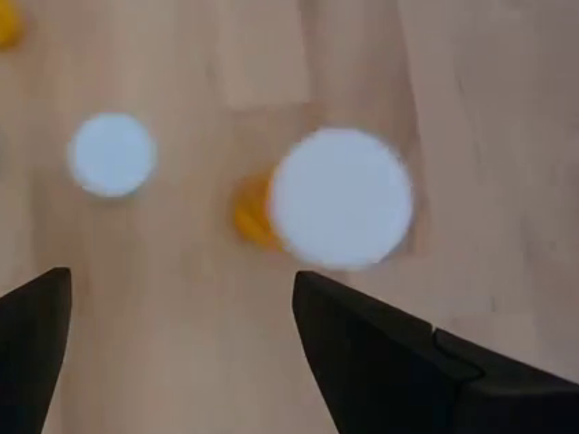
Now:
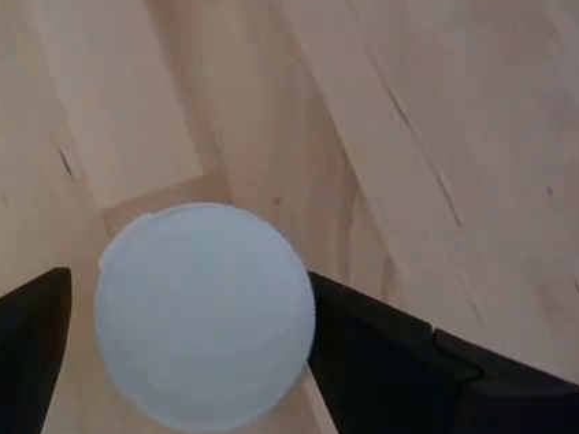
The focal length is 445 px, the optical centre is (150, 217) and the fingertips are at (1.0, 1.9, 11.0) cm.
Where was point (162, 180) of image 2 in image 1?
[280, 98]
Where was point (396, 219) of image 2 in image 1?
[440, 170]
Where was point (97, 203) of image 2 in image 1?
[230, 104]
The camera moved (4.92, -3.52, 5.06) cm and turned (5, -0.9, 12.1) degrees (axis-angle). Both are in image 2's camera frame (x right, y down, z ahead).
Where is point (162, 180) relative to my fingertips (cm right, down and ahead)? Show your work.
Match in image 1: (280, 98)
Lens distortion: small
Corrected for the turn = (280, 98) rotated by (-5, 0.9, -12.1) degrees = (261, 113)
Parallax in x = 261 - 162 = 99 px
Pixels from centre = 261 - 150 = 111 px
Depth = (focal length × move right - pixels from centre × move ahead) / parallax = (445 × 4.92 - 111 × 5.06) / 99 = (2189.4 - 561.66) / 99 = 1627.74 / 99 = 16.4 cm
Right of the camera = (x - centre x) × depth / focal length = (162 - 150) × 16.4 / 445 = 0.4 cm
Down from the camera = (y - centre y) × depth / focal length = (180 - 217) × 16.4 / 445 = -1.4 cm
From the fingertips = (right, down, depth) - fingertips = (0.4, -1.4, 16.4) - (1.0, 1.9, 11.0) = (-0.6, -3.3, 5.4) cm
Between the fingers? no
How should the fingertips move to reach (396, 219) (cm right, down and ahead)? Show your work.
Match in image 1: (440, 170)
Lens distortion: small
Corrected for the turn = (440, 170) rotated by (-5, 0.9, -12.1) degrees = (434, 148)
Parallax in y = 148 - 219 = -71 px
Pixels from centre = 148 - 217 = -69 px
Depth = (focal length × move down - pixels from centre × move ahead) / parallax = (445 × (-3.52) - (-69) × 5.06) / (-71) = (-1566.4 - (-349.14)) / (-71) = -1217.26 / (-71) = 17.1 cm
Right of the camera = (x - centre x) × depth / focal length = (396 - 150) × 17.1 / 445 = 9.5 cm
Down from the camera = (y - centre y) × depth / focal length = (219 - 217) × 17.1 / 445 = 0.1 cm
From the fingertips = (right, down, depth) - fingertips = (9.5, 0.1, 17.1) - (1.0, 1.9, 11.0) = (8.5, -1.8, 6.1) cm
Between the fingers? no
